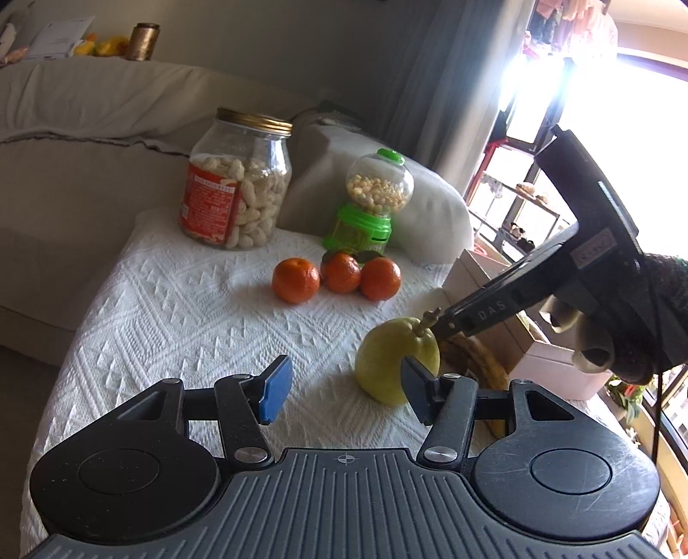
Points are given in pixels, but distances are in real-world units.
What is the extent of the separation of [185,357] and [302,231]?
11.09 inches

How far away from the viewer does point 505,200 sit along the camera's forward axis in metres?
2.50

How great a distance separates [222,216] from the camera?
300 millimetres

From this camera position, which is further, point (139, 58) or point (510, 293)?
point (139, 58)

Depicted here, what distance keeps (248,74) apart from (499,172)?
257.8 centimetres

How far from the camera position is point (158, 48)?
2.557 ft

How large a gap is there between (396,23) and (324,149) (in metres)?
1.03

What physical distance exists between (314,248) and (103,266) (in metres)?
0.34

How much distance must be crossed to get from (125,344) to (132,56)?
1051 millimetres

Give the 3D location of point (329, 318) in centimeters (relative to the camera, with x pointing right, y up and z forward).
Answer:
(-1.3, -3.1, 28.7)

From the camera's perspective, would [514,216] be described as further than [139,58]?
Yes

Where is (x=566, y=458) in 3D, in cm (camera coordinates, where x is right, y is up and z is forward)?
(4.9, -3.9, 5.1)

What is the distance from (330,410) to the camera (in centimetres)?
20.1

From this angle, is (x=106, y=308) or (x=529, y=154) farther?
(x=529, y=154)

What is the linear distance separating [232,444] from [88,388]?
144 mm

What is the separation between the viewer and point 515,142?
2499 mm

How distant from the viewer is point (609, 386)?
1.17m

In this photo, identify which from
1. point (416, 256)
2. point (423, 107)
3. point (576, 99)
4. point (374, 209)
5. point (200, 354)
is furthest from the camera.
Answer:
point (576, 99)

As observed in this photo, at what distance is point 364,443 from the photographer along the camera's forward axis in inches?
7.32

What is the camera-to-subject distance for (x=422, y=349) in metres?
0.20

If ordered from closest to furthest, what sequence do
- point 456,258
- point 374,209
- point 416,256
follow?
point 374,209 < point 456,258 < point 416,256

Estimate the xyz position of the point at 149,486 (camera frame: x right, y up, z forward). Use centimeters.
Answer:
(-3.8, -4.0, 4.5)

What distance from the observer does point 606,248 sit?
0.13 metres
